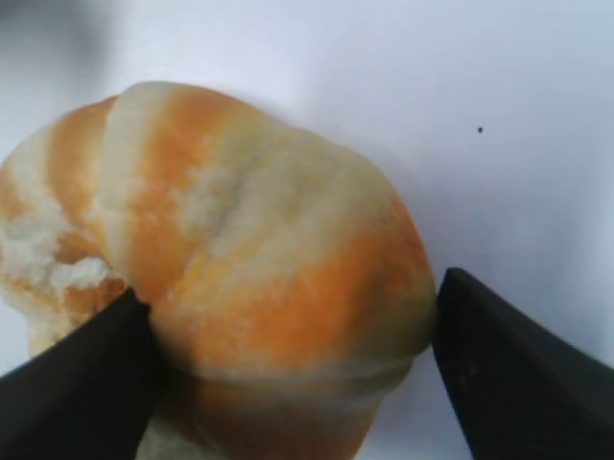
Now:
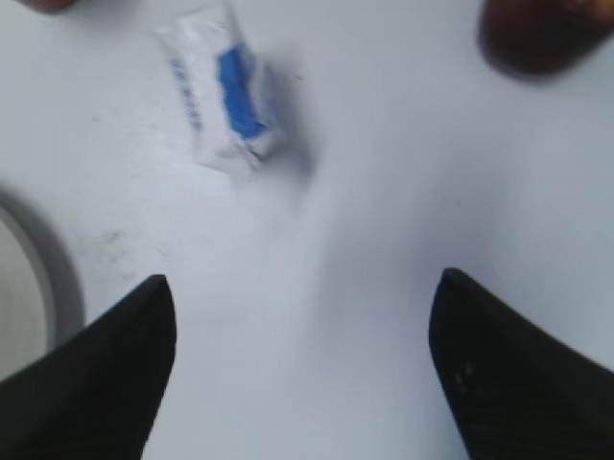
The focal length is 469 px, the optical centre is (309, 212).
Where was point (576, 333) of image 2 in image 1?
out of view
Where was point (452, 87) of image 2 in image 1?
out of view
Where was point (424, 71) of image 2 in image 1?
out of view
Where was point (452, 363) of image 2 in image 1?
on the gripper
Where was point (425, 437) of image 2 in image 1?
out of view
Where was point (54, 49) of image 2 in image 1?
out of view
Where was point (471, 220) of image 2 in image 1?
[578, 222]
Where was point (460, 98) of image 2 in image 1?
out of view
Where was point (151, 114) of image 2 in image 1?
out of view
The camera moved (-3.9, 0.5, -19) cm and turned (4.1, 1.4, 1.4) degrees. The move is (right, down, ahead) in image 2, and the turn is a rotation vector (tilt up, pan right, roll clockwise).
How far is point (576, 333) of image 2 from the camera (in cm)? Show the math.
In image 1: out of view, so can't triangulate
Depth ≈ 33.8 cm
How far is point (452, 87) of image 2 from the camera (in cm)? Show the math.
In image 1: out of view, so can't triangulate
Depth ≈ 31.5 cm
